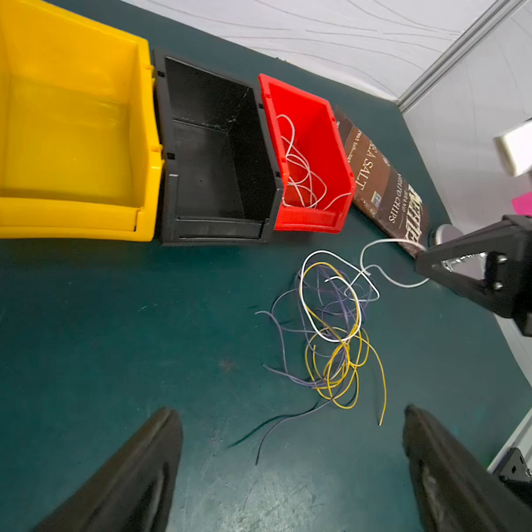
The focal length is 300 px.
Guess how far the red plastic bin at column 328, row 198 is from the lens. Estimated at 434 millimeters.
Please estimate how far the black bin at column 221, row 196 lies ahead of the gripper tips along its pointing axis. 296 millimeters forward.
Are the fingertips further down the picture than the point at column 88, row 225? Yep.
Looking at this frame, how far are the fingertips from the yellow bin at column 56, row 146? I'd put it at 327 millimeters.
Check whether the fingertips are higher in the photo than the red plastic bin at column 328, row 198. Nope.
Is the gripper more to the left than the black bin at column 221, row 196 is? nope
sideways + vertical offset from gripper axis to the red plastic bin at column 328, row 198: Go 53 millimeters right and 36 millimeters down.
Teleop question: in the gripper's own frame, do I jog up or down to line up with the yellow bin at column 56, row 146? It's up.
